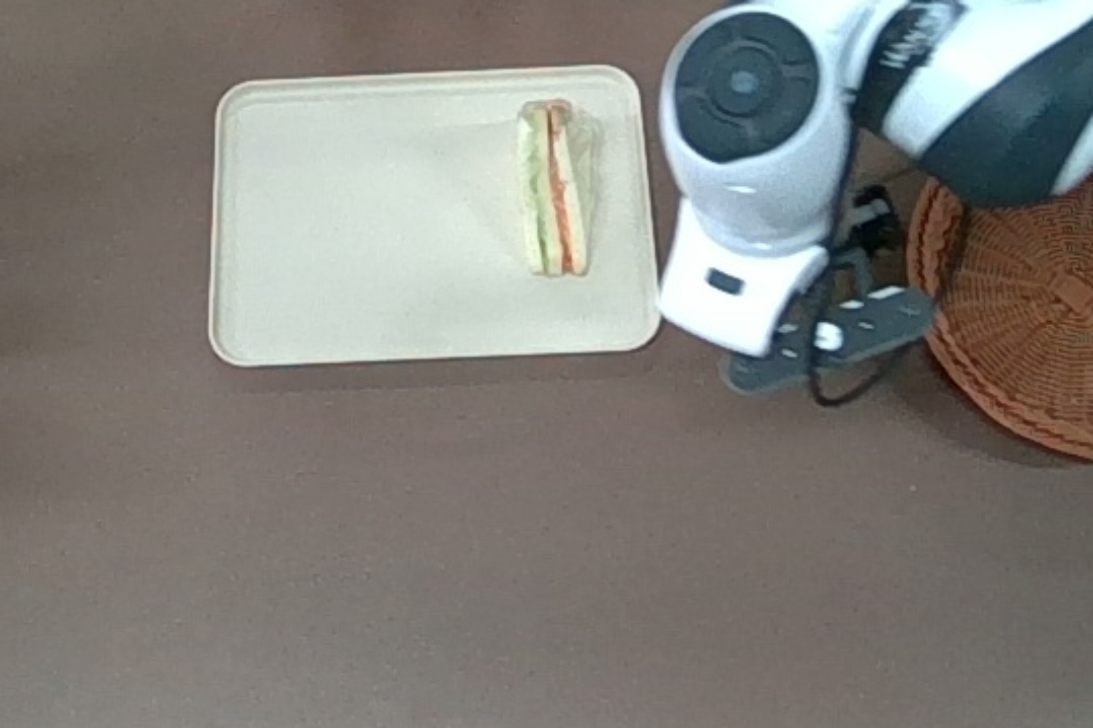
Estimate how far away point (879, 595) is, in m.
1.014
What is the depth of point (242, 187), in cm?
116.6
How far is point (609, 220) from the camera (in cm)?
113.9
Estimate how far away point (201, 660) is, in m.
1.016
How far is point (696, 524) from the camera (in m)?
1.041
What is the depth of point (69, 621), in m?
1.031
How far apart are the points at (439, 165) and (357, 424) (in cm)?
23.8
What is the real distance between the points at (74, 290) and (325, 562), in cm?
31.7
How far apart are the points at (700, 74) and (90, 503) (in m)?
0.683
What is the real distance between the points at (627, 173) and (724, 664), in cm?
40.4
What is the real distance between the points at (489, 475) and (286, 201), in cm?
29.4
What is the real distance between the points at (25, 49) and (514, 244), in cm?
49.1
